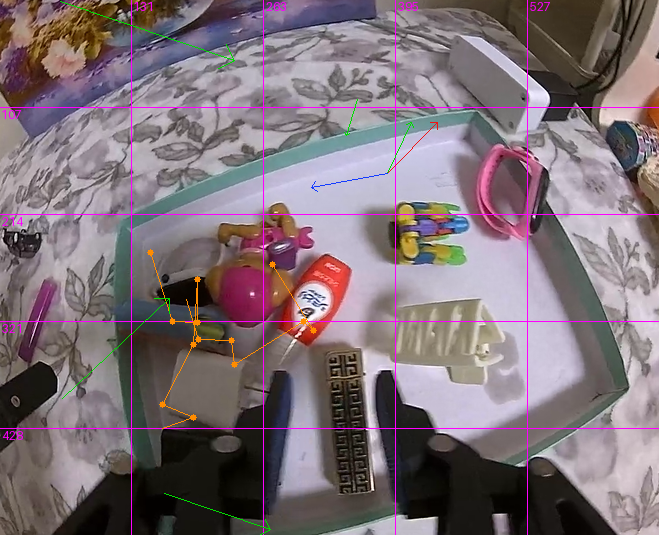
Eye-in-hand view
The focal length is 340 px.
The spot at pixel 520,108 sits 228 millimeters from the camera.
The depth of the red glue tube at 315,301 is 186 millimeters.
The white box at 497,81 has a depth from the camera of 241 millimeters.
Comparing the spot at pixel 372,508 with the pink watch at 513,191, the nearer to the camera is the spot at pixel 372,508.
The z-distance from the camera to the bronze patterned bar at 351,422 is 161 millimeters.
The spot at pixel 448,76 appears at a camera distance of 294 millimeters.
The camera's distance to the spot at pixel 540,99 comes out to 216 millimeters.
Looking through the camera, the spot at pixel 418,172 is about 241 millimeters away.
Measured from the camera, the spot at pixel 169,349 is 205 millimeters away.
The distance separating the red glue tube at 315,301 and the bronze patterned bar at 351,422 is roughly 69 millimeters.
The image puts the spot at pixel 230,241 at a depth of 216 millimeters.
